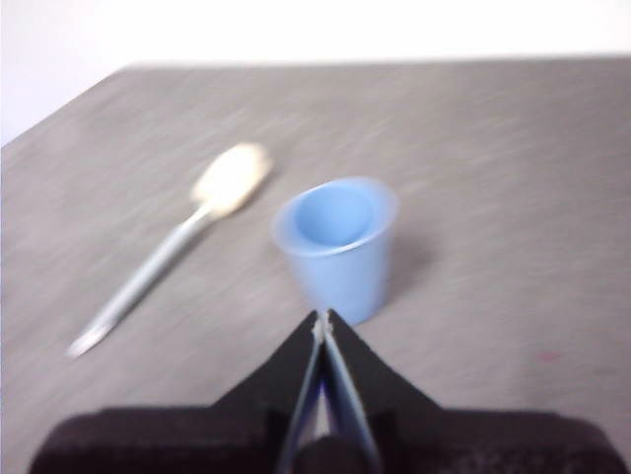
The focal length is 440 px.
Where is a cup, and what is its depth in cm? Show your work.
Position in the image: (331, 232)
Edge pixels: (322, 310), (339, 179)
Apparent size = √((339 - 322)² + (310 - 179)²) = 132 px
Physical size ≈ 11.0 cm
Depth = focal length · physical size / apparent size = 440 · 11.0 / 132 = 36.7 cm
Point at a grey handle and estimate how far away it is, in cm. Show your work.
Position in the image: (141, 281)
Edge pixels: (74, 355), (205, 209)
Apparent size = √((205 - 74)² + (355 - 209)²) = 196 px
Physical size ≈ 19.7 cm
Depth = focal length · physical size / apparent size = 440 · 19.7 / 196 = 44.2 cm
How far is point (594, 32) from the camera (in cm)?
63.0
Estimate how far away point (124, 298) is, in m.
0.458
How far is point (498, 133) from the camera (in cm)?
56.3
